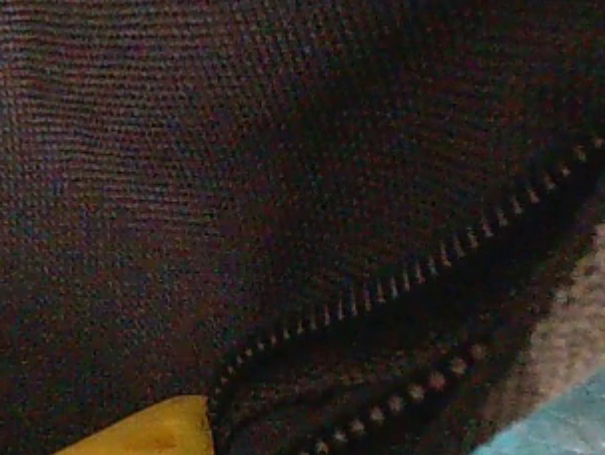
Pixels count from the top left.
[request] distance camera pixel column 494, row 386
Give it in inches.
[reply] ~3.0 inches.
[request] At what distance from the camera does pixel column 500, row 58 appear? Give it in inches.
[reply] ~4.3 inches.
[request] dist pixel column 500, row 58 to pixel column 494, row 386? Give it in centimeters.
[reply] ~5.1 centimeters.
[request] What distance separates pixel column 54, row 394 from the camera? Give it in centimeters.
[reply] ~14.1 centimeters.
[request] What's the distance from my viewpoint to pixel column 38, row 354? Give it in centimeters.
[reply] ~14.1 centimeters.
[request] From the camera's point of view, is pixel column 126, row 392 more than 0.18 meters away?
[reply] No.
